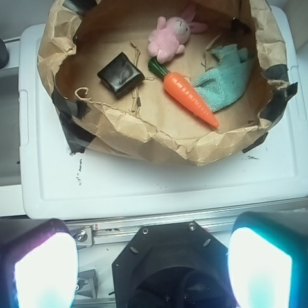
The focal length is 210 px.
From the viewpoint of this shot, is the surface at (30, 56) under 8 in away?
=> No
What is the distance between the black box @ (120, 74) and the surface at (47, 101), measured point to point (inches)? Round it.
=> 5
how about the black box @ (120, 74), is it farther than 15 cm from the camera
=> Yes
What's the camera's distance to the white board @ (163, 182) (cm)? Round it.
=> 29
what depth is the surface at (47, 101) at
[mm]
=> 299
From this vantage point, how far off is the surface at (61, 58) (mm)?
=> 180
